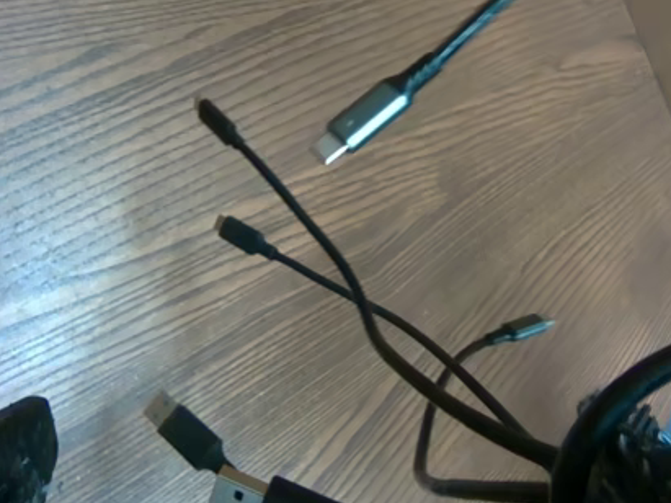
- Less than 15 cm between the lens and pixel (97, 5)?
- no
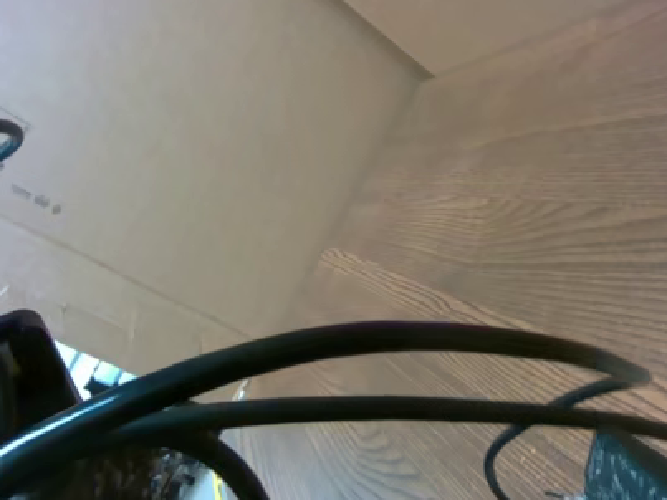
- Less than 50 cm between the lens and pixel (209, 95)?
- no
